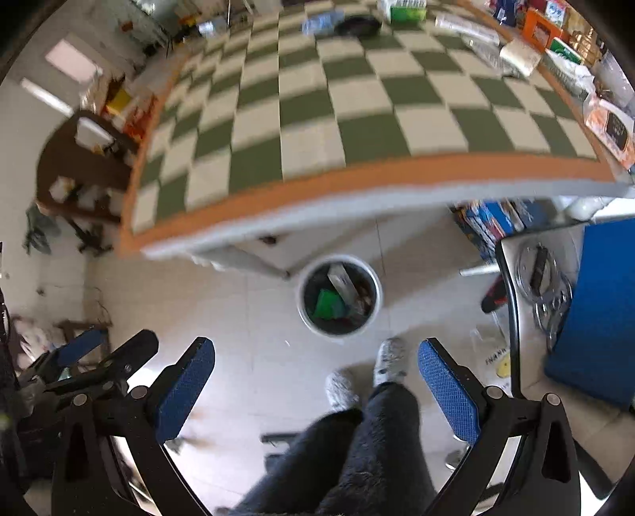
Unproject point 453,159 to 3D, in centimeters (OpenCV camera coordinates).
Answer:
(15.6, -12.2, 22.0)

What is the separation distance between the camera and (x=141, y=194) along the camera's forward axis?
0.341 meters

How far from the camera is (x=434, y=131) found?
0.755 feet

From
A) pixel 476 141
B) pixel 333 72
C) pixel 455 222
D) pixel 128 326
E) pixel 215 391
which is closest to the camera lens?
pixel 476 141

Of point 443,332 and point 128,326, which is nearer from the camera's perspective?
point 443,332

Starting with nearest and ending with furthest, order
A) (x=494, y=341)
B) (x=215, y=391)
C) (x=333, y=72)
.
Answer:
1. (x=333, y=72)
2. (x=494, y=341)
3. (x=215, y=391)

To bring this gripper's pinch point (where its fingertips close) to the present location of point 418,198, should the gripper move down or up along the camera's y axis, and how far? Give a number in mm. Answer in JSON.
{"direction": "up", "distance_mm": 117}

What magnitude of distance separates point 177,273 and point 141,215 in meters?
0.974

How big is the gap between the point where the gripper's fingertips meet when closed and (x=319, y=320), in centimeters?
61.8

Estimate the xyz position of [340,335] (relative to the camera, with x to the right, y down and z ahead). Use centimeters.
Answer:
(7.6, 18.6, 67.6)

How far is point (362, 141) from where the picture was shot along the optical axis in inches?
9.83

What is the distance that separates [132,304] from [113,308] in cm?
30.1

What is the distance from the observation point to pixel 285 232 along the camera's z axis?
3.451 ft

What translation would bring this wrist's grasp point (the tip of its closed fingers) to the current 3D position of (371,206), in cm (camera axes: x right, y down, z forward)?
(6.6, -10.9, 14.0)

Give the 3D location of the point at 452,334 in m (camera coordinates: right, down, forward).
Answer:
(0.535, 0.251, 0.809)

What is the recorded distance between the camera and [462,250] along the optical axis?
84.5 cm

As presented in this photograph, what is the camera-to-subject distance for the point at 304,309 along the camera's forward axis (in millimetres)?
711

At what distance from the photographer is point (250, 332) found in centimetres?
102.2

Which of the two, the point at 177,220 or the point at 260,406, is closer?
the point at 177,220

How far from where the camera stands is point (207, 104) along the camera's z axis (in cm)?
34.0

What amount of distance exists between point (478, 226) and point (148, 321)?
1.715 m

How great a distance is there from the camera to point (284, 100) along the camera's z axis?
29.2 centimetres

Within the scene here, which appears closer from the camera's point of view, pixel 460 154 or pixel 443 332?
pixel 460 154

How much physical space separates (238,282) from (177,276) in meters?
0.414

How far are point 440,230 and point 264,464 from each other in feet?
4.405

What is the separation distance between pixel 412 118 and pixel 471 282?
800mm

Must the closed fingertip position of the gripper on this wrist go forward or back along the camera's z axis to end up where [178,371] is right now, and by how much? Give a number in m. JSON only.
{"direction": "back", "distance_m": 0.048}
